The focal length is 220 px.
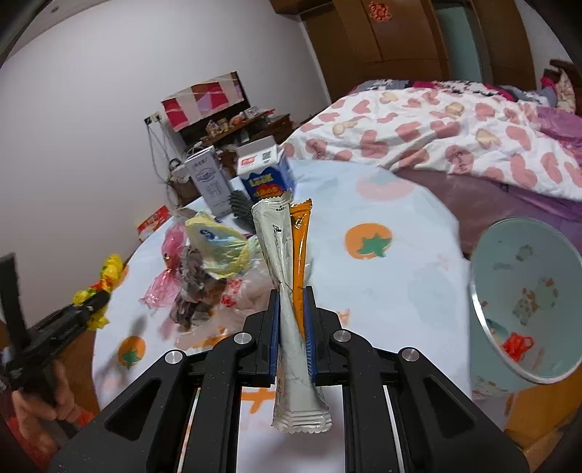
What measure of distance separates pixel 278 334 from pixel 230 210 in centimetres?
36.1

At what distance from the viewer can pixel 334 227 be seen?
0.919 feet

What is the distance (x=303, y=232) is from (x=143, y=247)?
1.498ft

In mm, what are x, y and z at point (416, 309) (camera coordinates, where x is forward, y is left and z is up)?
(161, -109, -60)

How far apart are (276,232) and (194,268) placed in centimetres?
14.5

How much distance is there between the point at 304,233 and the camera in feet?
0.457

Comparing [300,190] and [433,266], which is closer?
[433,266]

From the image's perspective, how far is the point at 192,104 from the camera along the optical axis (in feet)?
5.651

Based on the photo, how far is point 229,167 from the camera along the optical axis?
1.932 meters

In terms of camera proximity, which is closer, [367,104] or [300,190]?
[300,190]

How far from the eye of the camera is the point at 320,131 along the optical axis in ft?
2.813

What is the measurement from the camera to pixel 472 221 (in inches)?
21.77

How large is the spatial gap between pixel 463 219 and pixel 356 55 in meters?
3.112

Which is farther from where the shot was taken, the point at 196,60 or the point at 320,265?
the point at 196,60

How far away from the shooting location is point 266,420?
0.435ft

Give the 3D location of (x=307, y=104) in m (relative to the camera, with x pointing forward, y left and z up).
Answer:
(3.206, -0.317, 2.205)

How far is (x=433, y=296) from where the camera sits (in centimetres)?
16.2

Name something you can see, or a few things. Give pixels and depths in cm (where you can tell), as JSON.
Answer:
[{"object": "blue carton", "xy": [265, 174], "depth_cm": 35.2}, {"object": "heart-patterned quilt", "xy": [436, 138], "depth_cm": 56.5}, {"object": "tall grey carton", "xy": [211, 185], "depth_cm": 38.9}, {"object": "pale blue bin", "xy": [524, 309]}, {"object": "pale grey sachet", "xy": [287, 309], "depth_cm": 10.4}, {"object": "pale yellow bag", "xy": [215, 243], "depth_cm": 22.7}]
